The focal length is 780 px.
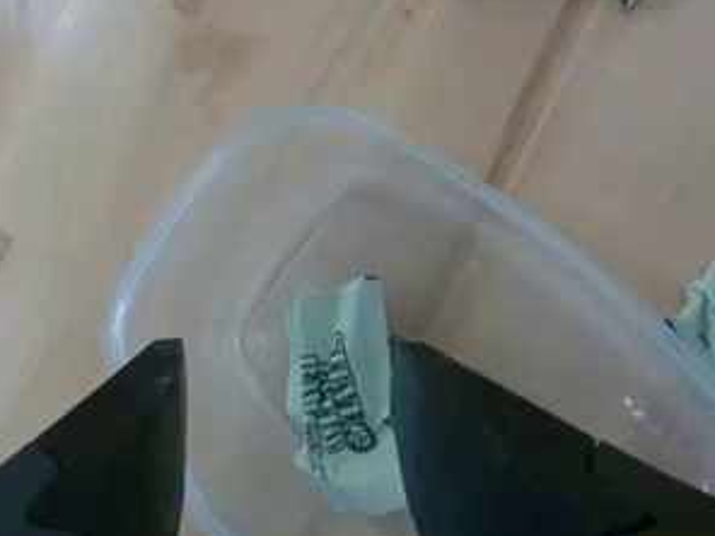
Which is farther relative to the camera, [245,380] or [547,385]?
[245,380]

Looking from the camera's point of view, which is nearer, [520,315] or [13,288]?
[520,315]

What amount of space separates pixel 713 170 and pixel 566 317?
0.047 metres

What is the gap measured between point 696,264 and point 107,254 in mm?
167

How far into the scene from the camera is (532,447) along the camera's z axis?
78 millimetres

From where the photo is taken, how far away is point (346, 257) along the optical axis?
22.0 cm

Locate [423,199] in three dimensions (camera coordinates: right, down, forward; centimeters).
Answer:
(1.7, -1.9, 21.5)

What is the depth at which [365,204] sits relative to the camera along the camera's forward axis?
8.64 inches

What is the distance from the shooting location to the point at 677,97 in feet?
0.645

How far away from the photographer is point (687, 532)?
6.4 cm

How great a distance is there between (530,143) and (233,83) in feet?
0.295

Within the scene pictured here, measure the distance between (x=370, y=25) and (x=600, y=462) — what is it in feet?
0.563

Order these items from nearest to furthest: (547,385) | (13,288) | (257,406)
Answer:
1. (547,385)
2. (257,406)
3. (13,288)

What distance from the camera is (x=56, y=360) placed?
25.1 centimetres

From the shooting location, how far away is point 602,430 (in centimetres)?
19.7

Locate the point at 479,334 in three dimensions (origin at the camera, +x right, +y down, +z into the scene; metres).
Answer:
(0.030, 0.017, 0.208)

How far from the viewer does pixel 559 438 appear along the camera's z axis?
0.264 ft
